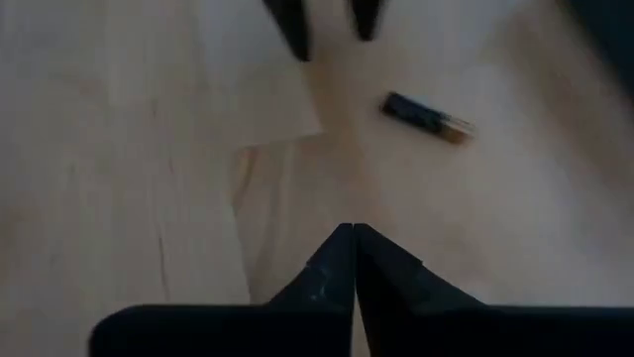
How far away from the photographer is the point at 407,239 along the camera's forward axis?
140 millimetres

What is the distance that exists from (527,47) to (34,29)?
0.898 feet

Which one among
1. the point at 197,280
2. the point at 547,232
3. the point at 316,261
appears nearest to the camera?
the point at 316,261

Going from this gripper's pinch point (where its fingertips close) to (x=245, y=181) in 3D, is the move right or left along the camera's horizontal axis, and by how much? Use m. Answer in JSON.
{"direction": "left", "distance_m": 0.044}

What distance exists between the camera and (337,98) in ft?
0.54

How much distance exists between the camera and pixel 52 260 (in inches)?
4.81

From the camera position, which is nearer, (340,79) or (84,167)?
(84,167)

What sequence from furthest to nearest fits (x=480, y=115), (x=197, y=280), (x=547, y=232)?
(x=480, y=115) → (x=547, y=232) → (x=197, y=280)

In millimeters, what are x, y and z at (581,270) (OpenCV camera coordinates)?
(116, 40, 142)

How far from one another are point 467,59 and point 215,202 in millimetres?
159

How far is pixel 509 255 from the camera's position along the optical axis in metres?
0.14

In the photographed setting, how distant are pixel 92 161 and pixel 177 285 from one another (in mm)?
68

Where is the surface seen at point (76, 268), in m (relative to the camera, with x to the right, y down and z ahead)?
(-0.093, 0.034, 0.122)

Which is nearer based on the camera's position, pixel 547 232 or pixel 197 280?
pixel 197 280

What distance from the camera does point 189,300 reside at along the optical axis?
4.78 inches

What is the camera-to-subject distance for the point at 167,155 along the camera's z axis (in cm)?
14.4

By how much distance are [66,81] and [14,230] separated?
0.238 ft

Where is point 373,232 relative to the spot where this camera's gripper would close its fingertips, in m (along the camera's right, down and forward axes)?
(0.006, -0.003, -0.012)

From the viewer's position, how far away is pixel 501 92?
7.01 inches

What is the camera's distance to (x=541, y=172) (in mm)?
160

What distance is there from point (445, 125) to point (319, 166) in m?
0.07

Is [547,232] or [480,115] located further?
[480,115]

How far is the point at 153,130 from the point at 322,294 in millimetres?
124

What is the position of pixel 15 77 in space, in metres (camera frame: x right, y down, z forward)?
(-0.144, -0.048, 0.151)

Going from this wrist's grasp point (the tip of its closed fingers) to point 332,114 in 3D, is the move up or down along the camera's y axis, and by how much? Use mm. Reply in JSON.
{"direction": "up", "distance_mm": 51}

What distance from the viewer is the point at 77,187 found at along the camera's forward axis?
0.440ft

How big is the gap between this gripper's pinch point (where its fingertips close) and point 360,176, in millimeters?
46
